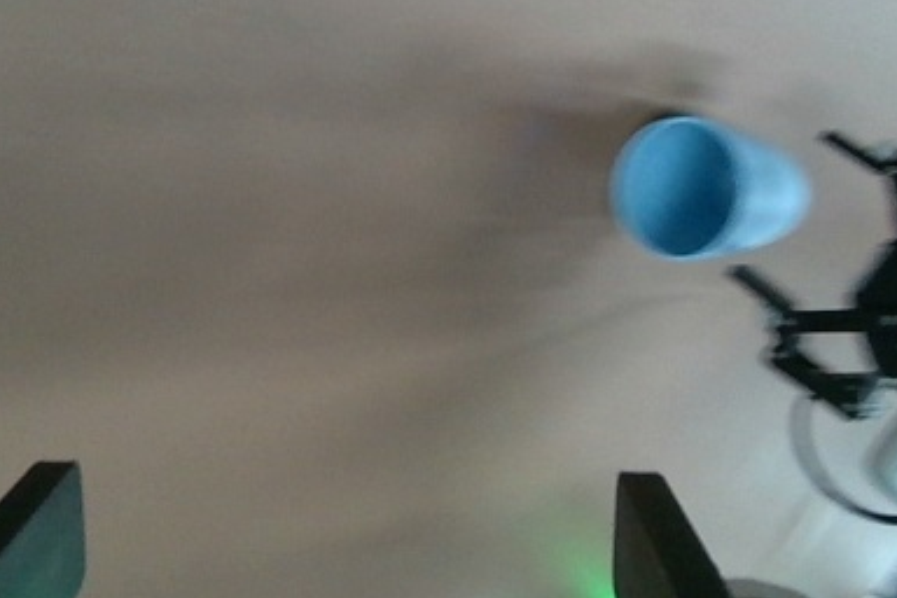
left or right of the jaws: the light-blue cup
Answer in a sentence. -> The side of the gripper that the light-blue cup is on is the right.
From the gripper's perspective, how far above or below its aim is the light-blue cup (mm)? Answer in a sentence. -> Measured in the wrist cam image, the light-blue cup's vertical distance from the end effector's aim line is 22 millimeters up.
